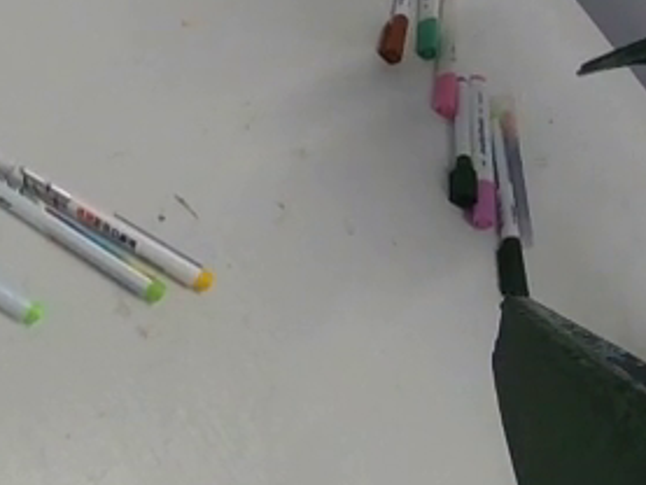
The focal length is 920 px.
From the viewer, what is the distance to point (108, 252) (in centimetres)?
38.0

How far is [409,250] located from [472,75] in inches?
6.46

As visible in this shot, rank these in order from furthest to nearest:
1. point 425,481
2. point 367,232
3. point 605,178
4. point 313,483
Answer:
point 605,178
point 367,232
point 425,481
point 313,483

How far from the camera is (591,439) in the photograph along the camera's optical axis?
4.44 inches

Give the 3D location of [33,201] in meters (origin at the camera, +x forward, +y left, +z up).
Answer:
(0.373, 0.121, 0.017)

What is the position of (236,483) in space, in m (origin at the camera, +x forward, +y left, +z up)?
(0.375, 0.036, -0.098)

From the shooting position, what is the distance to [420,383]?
18.22 inches

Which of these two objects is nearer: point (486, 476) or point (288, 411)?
point (288, 411)

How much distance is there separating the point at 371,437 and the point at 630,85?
17.88 inches

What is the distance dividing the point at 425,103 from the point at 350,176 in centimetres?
10.3

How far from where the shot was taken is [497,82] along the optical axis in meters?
0.644

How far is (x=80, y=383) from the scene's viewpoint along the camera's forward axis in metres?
0.353

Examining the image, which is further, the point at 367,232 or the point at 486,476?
the point at 367,232

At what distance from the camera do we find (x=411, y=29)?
2.016 ft

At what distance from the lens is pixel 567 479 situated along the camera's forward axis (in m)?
0.121

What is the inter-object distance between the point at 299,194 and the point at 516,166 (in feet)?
0.577

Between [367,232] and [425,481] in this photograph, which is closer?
[425,481]

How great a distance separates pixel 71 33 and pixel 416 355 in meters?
0.235

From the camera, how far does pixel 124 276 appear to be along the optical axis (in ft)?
1.251

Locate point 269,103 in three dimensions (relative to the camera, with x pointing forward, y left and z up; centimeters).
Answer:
(49.6, 3.0, 7.6)

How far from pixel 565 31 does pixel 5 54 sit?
48.0 centimetres

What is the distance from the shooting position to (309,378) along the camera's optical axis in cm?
42.2

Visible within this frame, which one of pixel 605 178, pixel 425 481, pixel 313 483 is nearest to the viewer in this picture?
pixel 313 483
